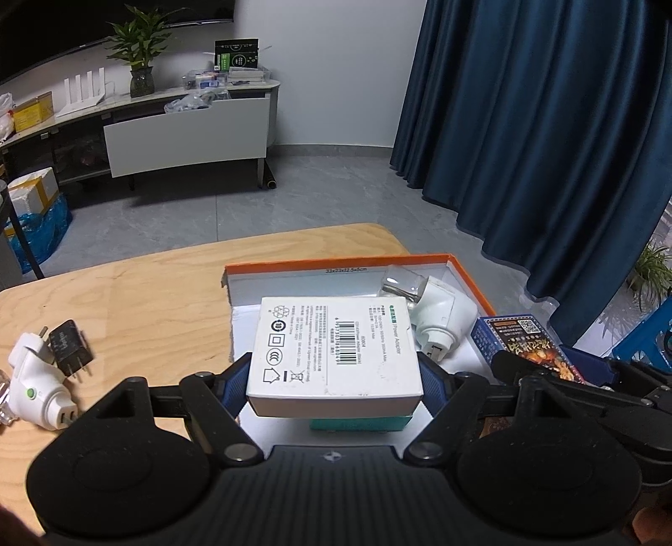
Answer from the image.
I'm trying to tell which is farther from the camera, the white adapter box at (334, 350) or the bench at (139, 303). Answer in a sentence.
Of the white adapter box at (334, 350) and the bench at (139, 303), the camera is farther from the bench.

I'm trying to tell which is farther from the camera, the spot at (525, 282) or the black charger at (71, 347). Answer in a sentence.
Of the spot at (525, 282) and the black charger at (71, 347), the camera is farther from the spot at (525, 282).

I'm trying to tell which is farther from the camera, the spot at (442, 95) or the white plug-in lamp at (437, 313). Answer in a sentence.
Of the spot at (442, 95) and the white plug-in lamp at (437, 313), the camera is farther from the spot at (442, 95).

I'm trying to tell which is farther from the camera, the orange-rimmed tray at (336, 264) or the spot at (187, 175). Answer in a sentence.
Of the orange-rimmed tray at (336, 264) and the spot at (187, 175), the camera is farther from the spot at (187, 175).

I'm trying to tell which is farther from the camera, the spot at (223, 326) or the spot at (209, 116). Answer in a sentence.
Of the spot at (223, 326) and the spot at (209, 116), the camera is farther from the spot at (209, 116).

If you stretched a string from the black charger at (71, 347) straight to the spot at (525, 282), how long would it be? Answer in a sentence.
The distance separating the black charger at (71, 347) and the spot at (525, 282) is roughly 129.0 centimetres.

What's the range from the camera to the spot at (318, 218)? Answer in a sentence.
The distance between the lens and the spot at (318, 218) is 116.7 centimetres.

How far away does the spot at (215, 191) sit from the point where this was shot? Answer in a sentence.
Seen from the camera, the spot at (215, 191) lies at a depth of 122.8 centimetres.

